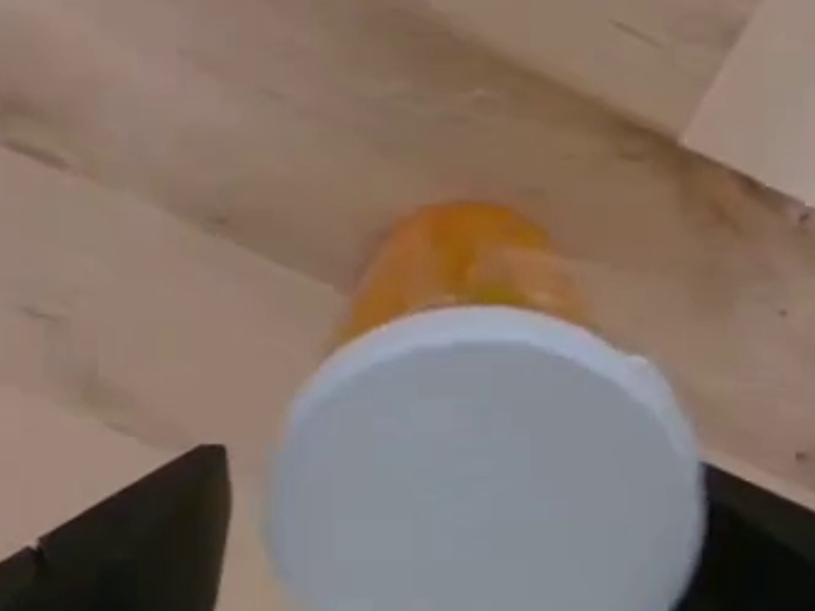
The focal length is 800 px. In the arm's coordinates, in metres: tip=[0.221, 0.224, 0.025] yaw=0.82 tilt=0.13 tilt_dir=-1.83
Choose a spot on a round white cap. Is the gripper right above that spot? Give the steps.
Round white cap: at (484, 518)
Where the gripper would land: (445, 473)
Error right in the picture: about 0.004 m
Error up in the picture: about 0.013 m (as if seen from straight overhead; perspective puts the point's pixel below the landing spot)
Picture right, in the arm's axes = (cos(yaw), sin(yaw)) = (cos(0.82), sin(0.82)) = (0.682, 0.731)
Picture up, in the arm's axes = (-sin(yaw), cos(yaw)) = (-0.731, 0.682)
Move = error right * picture right + error up * picture up = 0.004 * (0.682, 0.731) + 0.013 * (-0.731, 0.682) = (-0.007, 0.012) m
New position = tip + move = (0.221, 0.224) + (-0.007, 0.012) = (0.214, 0.236) m
Distance to move = sqrt((-0.007)^2 + 0.012^2) = 0.014 m
Lined up (within 0.02 m)? 0.014 < 0.02, so yes
